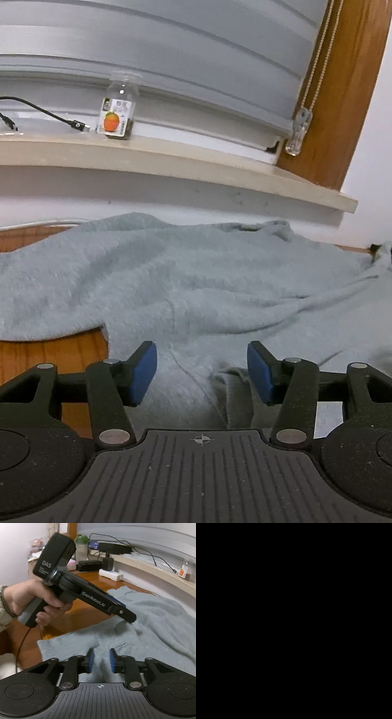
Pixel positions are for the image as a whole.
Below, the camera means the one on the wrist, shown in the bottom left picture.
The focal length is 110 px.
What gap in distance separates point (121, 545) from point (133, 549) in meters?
0.070

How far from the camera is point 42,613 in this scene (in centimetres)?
19.3

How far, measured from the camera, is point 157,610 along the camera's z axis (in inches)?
11.52

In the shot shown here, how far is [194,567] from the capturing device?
0.973 feet

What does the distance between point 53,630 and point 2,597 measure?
0.443ft

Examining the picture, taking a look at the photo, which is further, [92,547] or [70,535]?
[70,535]

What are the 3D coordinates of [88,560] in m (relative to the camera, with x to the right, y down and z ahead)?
(-0.055, -0.341, 0.603)

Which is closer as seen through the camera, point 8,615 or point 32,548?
point 8,615

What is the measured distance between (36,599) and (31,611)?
0.085 ft

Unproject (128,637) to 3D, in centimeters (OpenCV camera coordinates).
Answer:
(5.9, 3.1, 22.4)

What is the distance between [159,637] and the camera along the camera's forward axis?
0.767 feet

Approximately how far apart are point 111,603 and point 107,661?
0.088 metres

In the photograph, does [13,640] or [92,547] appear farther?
[92,547]

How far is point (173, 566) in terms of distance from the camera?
380 millimetres

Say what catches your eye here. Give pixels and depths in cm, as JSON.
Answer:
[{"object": "sweater", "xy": [169, 631], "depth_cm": 23.6}]

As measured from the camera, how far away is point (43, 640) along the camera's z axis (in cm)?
20.5

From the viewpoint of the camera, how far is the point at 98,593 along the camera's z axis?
0.164m

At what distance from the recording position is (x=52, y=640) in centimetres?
21.2
